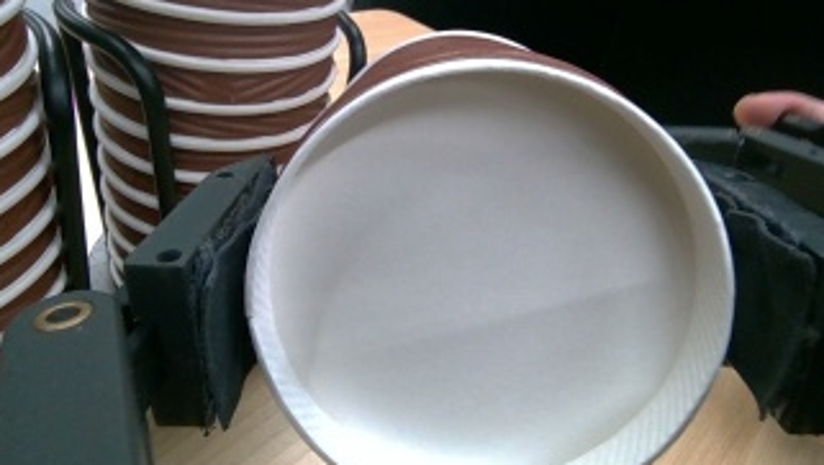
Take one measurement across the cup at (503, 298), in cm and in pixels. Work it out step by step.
True size ≈ 6.8 cm
Endpoints: (298, 149), (682, 429)
Apparent size = √((682 - 298)² + (429 - 149)²) = 475 px
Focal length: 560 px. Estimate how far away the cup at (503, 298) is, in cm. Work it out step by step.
Distance from the camera = focal length × true size / apparent size = 560 × 6.8 / 475 = 8.0 cm
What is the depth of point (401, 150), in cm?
8.1
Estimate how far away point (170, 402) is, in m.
0.08
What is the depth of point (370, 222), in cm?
8.3
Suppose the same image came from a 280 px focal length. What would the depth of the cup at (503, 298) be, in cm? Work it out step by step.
Distance from the camera = focal length × true size / apparent size = 280 × 6.8 / 475 = 4.0 cm
